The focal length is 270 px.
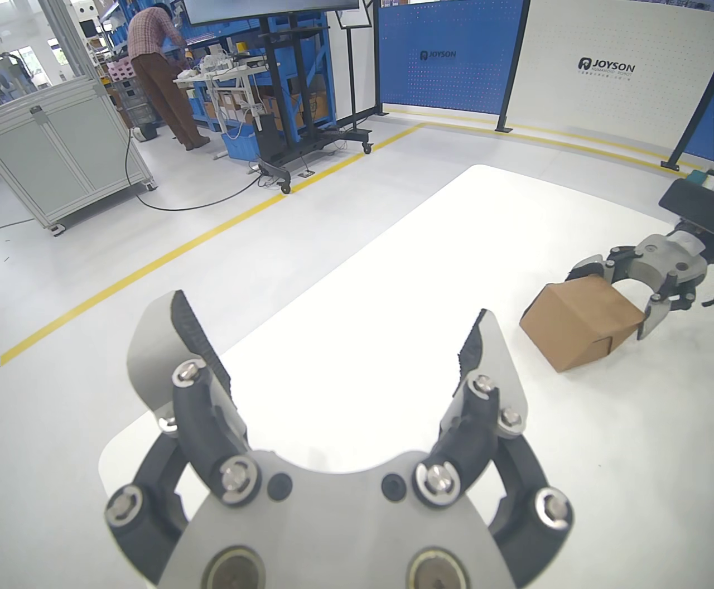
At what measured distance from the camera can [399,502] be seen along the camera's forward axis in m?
0.06

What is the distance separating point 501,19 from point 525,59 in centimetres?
39.0

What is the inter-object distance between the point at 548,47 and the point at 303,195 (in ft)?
7.72

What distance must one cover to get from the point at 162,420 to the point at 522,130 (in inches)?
136.06

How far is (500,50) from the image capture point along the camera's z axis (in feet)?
7.18

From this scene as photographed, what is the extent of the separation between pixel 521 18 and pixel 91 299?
12.247 ft

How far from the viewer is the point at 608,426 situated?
0.28 m

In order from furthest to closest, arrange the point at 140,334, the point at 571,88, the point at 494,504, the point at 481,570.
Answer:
the point at 571,88, the point at 494,504, the point at 140,334, the point at 481,570

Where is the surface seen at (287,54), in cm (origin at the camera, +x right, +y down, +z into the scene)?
(-42.7, -195.1, 202.5)

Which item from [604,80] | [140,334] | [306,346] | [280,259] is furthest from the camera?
[604,80]

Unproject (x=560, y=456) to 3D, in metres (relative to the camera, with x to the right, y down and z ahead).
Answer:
(0.230, 0.165, 0.264)

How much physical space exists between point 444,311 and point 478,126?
3266mm

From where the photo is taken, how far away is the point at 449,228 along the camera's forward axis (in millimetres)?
543

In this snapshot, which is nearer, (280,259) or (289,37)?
(280,259)

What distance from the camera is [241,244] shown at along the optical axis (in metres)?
1.66

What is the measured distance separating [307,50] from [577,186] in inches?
97.51

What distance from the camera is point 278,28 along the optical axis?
184.9cm

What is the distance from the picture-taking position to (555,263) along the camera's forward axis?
1.504 ft

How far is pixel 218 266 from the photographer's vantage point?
1.52m

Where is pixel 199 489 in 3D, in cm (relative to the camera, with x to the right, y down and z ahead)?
(-14.3, 19.2, 25.9)

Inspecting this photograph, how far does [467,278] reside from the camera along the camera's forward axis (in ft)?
1.47

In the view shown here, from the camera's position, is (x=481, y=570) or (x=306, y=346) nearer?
(x=481, y=570)
